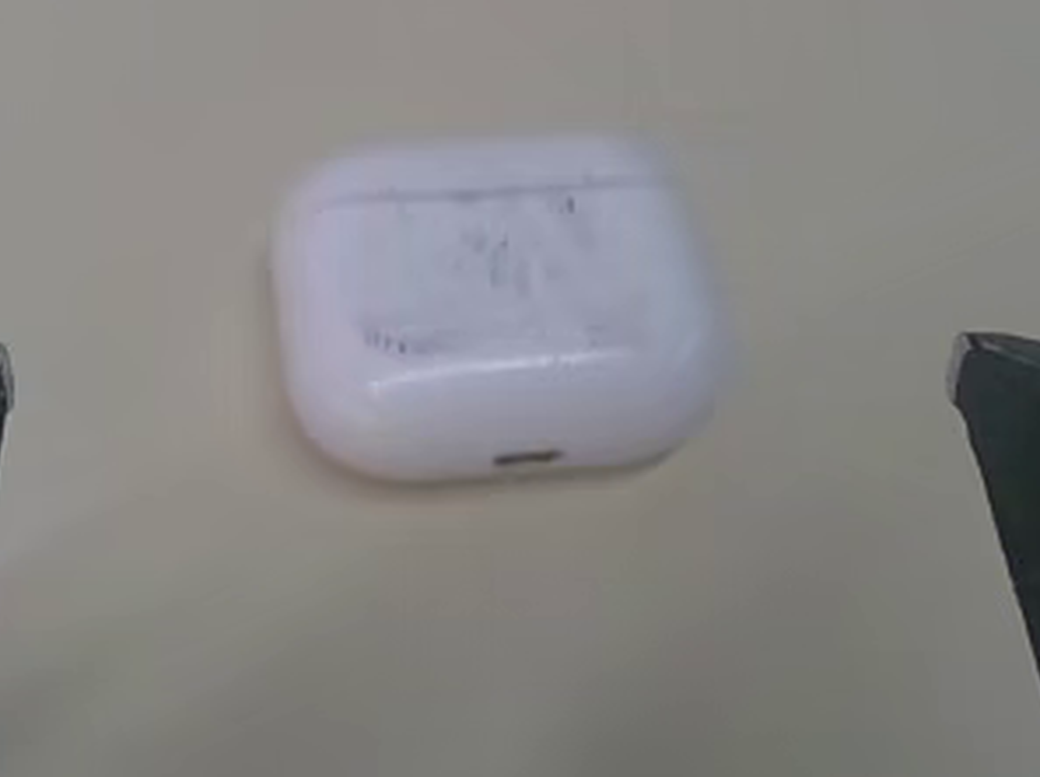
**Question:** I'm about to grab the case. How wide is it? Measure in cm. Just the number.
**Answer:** 5.0

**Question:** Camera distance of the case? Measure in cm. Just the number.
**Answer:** 15.4

